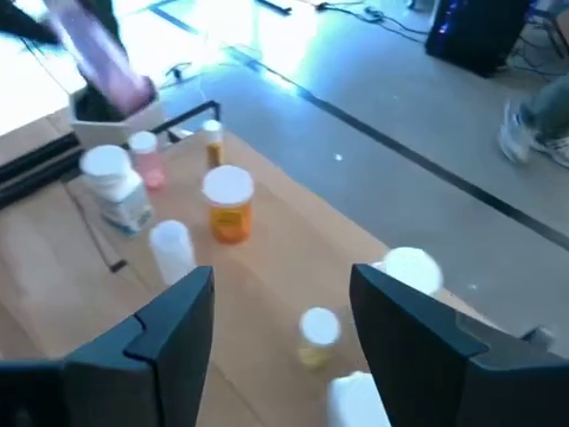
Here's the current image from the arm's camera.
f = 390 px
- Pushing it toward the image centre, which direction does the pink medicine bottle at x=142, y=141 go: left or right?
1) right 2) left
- 1
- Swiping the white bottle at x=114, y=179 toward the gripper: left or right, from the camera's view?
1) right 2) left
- 1
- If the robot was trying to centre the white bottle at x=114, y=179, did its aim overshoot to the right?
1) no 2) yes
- 2
